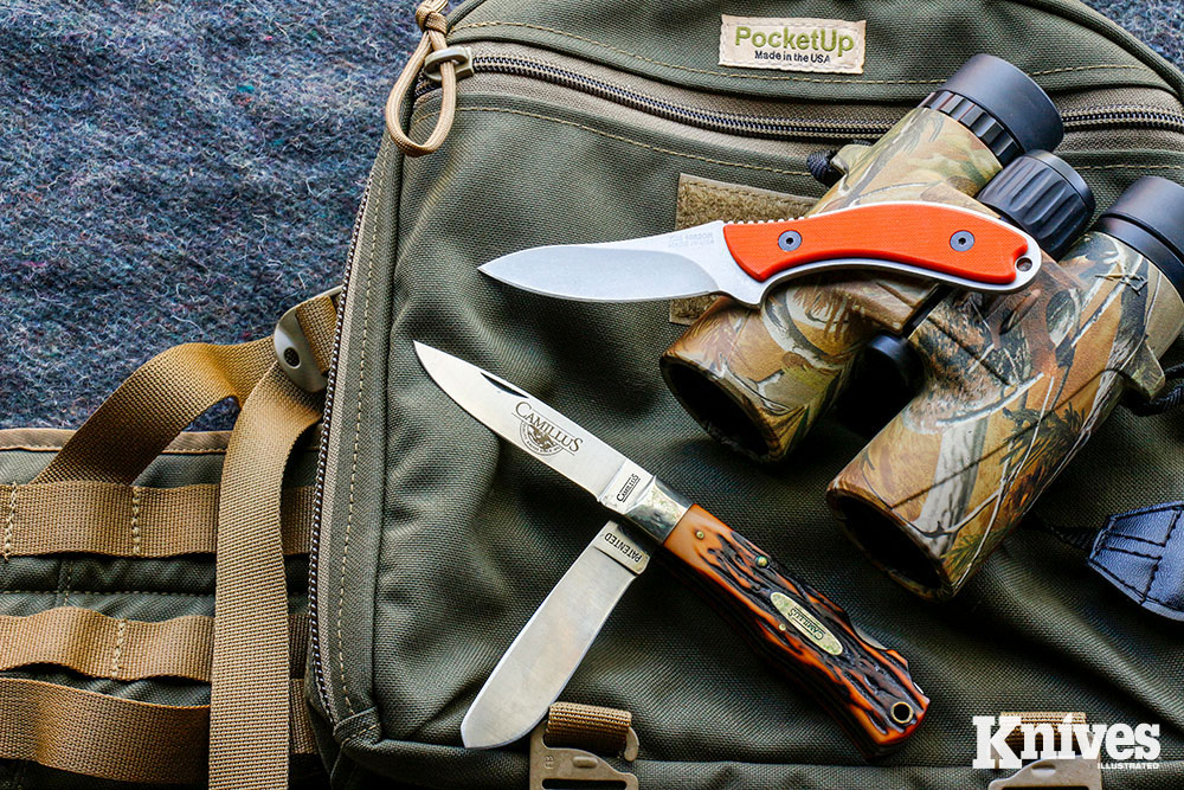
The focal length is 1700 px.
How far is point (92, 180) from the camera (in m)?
0.640
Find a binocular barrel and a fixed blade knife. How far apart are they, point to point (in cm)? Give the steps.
Binocular barrel: at (850, 310), depth ≈ 49.0 cm
Fixed blade knife: at (783, 254), depth ≈ 49.2 cm
Difference in the image plane ≈ 2.5 cm
Depth difference = 49.2 - 49.0 = 0.2 cm
Straight-line distance = sqrt(difference in the image plane^2 + depth difference^2) = sqrt(2.5^2 + 0.2^2) = 2.5 cm
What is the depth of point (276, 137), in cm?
65.1
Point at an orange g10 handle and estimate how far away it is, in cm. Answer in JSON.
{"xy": [889, 242], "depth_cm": 48.5}
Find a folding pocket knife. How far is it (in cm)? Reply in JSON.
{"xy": [693, 556], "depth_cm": 49.4}
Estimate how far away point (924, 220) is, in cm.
48.5
